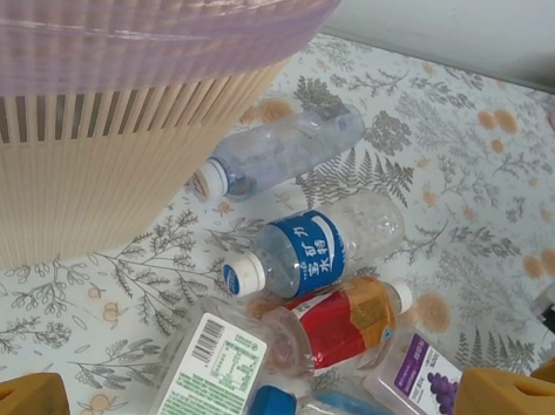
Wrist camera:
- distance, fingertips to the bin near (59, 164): 0.129 meters
